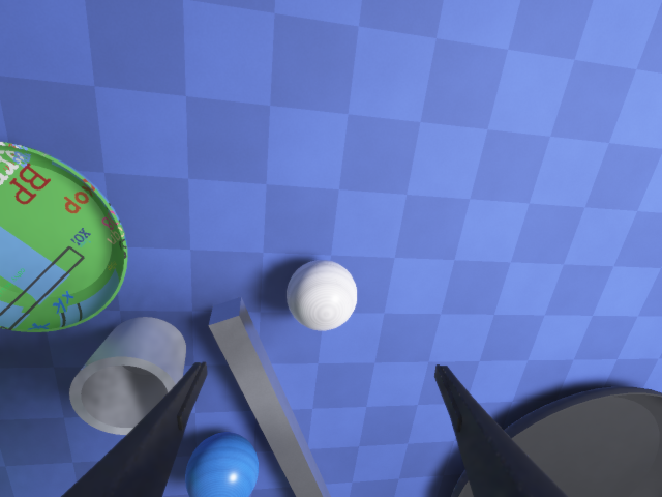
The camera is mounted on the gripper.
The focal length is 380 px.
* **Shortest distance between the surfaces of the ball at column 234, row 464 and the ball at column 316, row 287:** 9.2cm
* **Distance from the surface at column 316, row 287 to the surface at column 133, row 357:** 8.9cm
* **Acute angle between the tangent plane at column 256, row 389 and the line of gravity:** 90 degrees
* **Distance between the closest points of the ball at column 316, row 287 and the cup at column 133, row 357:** 6.3cm
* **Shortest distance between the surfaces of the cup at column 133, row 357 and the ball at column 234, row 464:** 4.2cm
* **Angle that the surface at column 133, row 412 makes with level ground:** 86 degrees
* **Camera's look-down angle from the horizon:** 65 degrees
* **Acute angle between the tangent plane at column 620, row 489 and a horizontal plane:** 0 degrees
